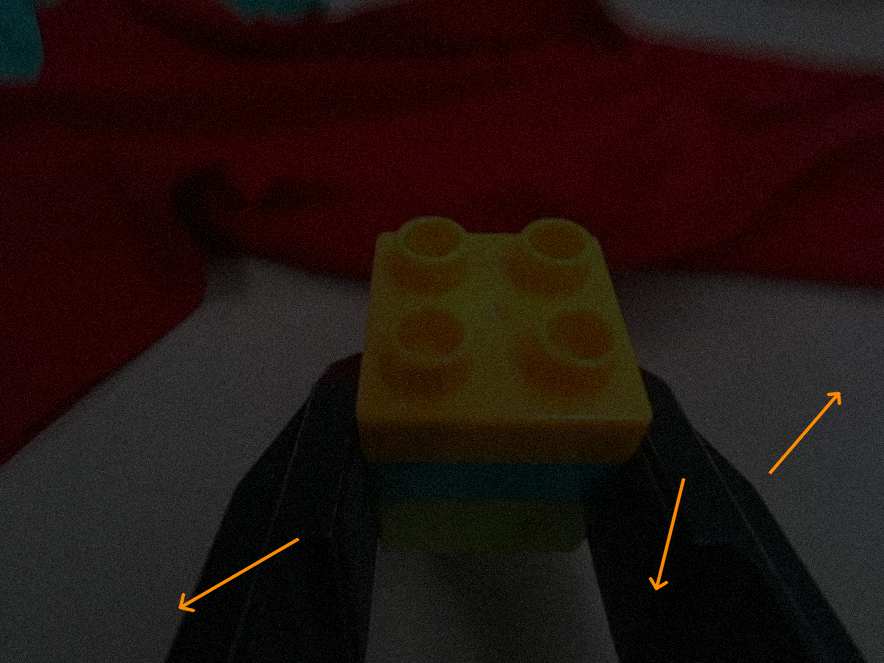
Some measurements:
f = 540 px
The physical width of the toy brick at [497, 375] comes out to 33 mm.
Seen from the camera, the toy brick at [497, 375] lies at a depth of 64 mm.
